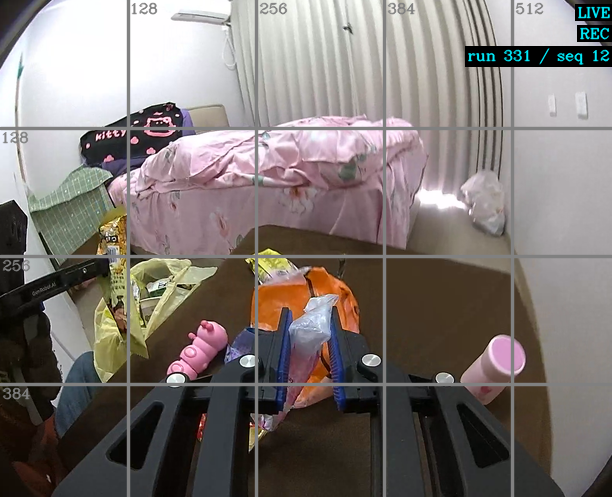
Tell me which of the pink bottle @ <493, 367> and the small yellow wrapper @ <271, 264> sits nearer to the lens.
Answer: the pink bottle
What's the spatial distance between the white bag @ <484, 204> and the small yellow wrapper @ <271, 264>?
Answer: roughly 161.5 centimeters
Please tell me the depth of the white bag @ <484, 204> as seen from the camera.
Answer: roughly 129.4 centimeters
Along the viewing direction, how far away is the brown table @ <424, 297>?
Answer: roughly 31.8 centimeters
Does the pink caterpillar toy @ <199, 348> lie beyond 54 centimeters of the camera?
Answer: nope
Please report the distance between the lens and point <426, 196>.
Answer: roughly 193.8 centimeters
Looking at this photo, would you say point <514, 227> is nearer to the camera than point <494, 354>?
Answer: nope
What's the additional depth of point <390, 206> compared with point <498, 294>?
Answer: roughly 22.4 centimeters
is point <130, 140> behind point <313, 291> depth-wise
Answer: yep
